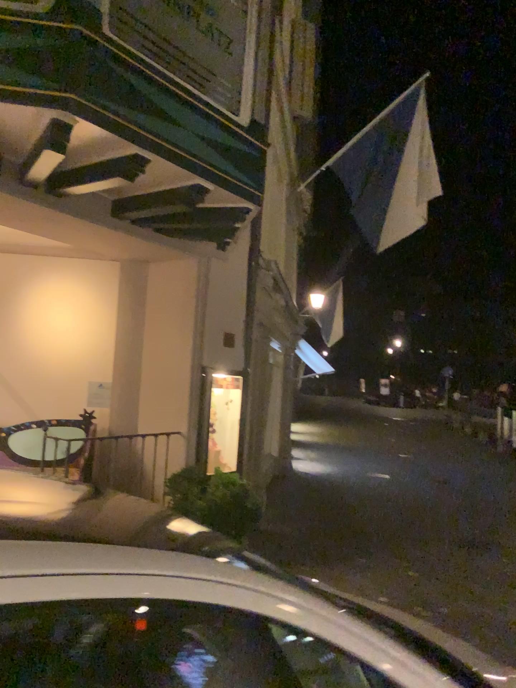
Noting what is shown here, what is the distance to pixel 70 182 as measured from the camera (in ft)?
12.1

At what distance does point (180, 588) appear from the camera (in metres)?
0.95

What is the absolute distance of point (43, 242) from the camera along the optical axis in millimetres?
4848

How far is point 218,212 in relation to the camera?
14.3ft

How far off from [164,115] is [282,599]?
3098 millimetres

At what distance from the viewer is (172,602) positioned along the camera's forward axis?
3.09 feet

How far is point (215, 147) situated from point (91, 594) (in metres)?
3.45

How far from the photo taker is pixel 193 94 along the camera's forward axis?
3.70 meters

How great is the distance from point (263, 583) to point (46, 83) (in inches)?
110

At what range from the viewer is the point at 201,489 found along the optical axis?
4484mm

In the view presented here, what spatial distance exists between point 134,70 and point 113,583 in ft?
10.1

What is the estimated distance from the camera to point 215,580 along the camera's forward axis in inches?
39.9

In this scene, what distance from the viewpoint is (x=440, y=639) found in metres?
1.92

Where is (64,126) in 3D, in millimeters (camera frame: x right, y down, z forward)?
(-1030, -1125, 3059)

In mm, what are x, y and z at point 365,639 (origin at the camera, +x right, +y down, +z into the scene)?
(205, 573, 1080)

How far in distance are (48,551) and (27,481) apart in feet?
1.78

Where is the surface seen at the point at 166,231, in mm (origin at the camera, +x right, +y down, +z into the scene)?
(-733, -856, 4641)
